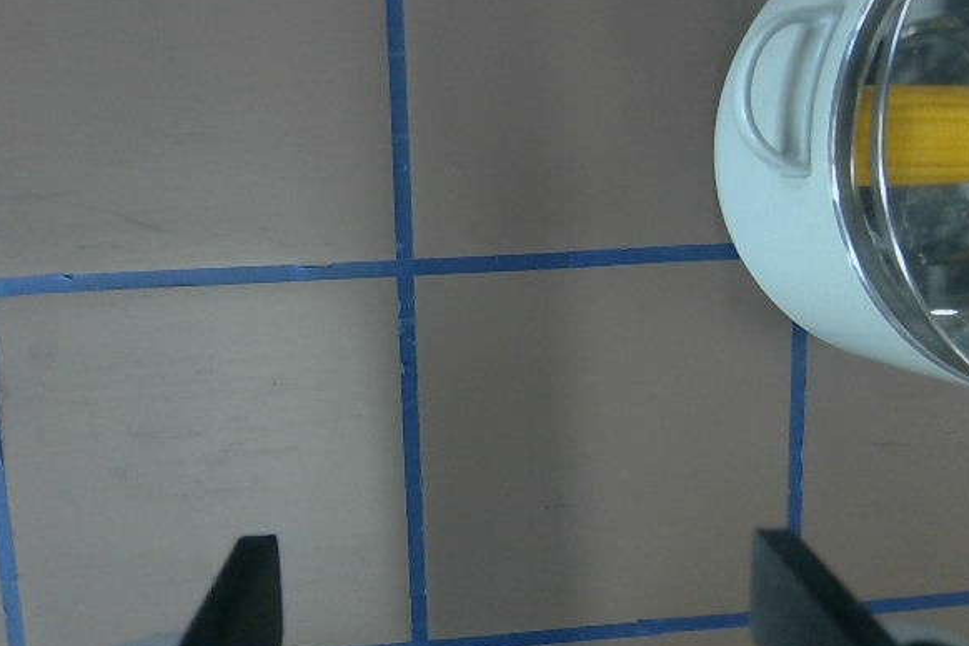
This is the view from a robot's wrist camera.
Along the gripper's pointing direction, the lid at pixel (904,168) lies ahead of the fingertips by 22.0 centimetres.
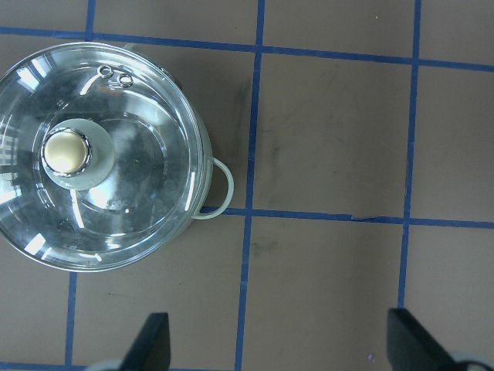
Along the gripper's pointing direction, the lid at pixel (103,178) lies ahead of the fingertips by 20.0 centimetres.
